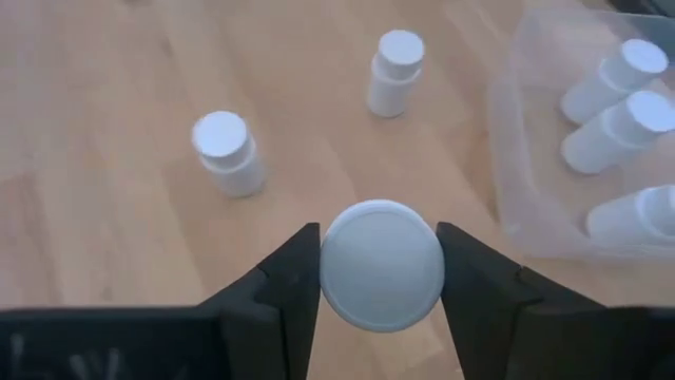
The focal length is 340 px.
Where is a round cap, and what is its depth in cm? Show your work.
Position in the image: (335, 269)
Opposite edges: (382, 200), (382, 331)
Span in pixels = 331 − 200 = 131 px
Actual span ≈ 3.8 cm
Distance from the camera = focal length × actual span / span in pixels = 340 × 3.8 / 131 = 9.9 cm
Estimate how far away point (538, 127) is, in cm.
32.7
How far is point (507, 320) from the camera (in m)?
0.061
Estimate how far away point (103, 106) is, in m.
0.310
